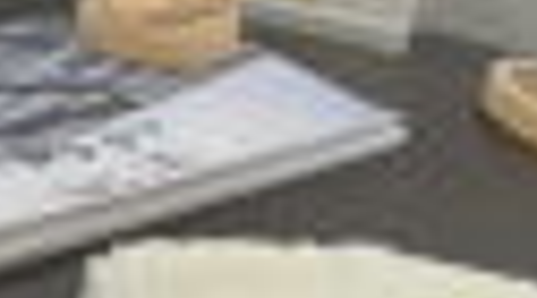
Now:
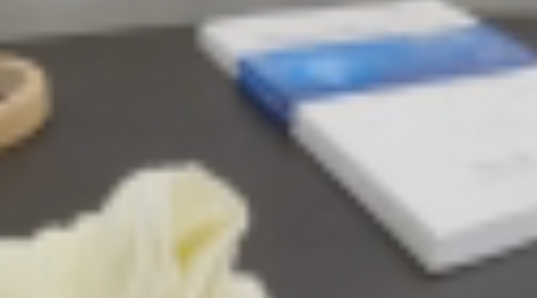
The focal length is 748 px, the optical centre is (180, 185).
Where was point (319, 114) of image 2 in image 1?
out of view
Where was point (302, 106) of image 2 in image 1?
out of view
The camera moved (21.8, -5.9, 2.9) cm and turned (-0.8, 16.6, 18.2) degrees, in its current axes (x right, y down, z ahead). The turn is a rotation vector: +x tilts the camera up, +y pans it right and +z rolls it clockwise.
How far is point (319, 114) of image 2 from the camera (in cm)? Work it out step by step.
Match in image 1: out of view, so can't triangulate
Depth by eye ≈ 42.1 cm
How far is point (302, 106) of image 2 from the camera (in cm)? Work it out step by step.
Match in image 1: out of view, so can't triangulate
Depth by eye ≈ 43.3 cm
